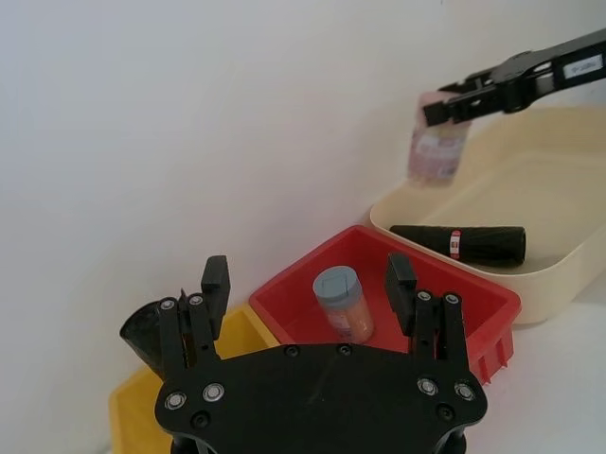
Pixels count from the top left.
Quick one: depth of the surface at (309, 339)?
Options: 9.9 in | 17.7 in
17.7 in

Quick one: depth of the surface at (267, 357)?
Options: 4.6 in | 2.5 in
4.6 in

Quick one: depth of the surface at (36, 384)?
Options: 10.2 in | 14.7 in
14.7 in

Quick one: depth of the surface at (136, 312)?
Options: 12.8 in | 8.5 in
12.8 in

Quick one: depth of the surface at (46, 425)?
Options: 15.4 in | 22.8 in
15.4 in

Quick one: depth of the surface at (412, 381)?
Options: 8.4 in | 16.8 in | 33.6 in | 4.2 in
4.2 in

